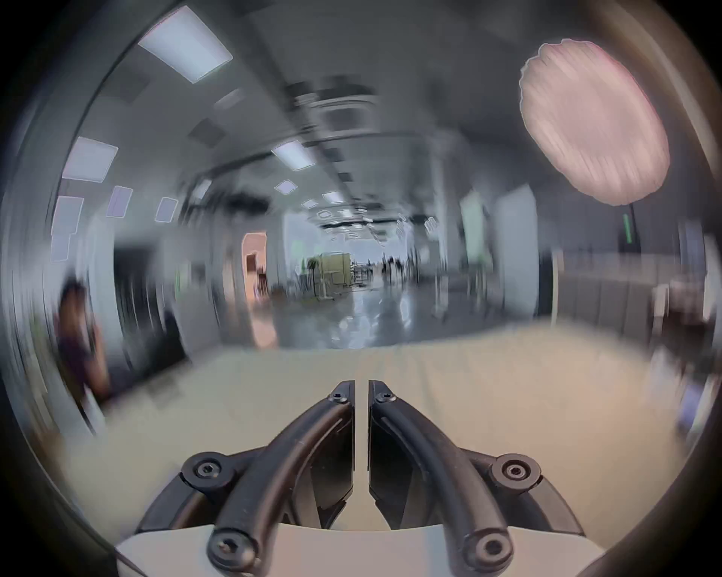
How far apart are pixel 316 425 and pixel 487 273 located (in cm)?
450.5

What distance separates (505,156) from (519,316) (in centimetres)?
448.7

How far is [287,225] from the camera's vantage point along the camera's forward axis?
6.440 metres

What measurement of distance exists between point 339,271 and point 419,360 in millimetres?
5598

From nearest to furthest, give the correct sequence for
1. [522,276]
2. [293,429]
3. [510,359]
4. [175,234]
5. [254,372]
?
[293,429] → [510,359] → [254,372] → [522,276] → [175,234]

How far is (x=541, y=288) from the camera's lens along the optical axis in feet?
6.854

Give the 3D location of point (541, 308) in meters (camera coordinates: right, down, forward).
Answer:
(2.318, 0.242, 2.122)

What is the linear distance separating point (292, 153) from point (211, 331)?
388.6 cm

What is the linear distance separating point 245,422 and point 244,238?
22.481 feet

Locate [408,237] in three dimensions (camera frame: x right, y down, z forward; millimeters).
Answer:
(1450, -1582, 6303)

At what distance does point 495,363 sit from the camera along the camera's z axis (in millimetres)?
649

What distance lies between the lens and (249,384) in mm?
695

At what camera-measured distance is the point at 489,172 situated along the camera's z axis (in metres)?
4.489

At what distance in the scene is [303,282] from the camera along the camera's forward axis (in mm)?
6275

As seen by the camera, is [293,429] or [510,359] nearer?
[293,429]

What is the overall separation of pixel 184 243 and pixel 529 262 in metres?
7.854

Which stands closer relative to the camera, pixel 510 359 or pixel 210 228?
pixel 510 359

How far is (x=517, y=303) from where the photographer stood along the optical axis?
8.728 ft

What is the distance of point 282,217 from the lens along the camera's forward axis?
6426mm

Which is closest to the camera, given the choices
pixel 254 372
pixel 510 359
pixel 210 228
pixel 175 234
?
pixel 510 359

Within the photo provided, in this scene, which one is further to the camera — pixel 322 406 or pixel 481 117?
pixel 481 117

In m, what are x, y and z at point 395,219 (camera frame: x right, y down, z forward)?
(1.062, -2.168, 6.323)

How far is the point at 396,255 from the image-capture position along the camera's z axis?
6.502 metres
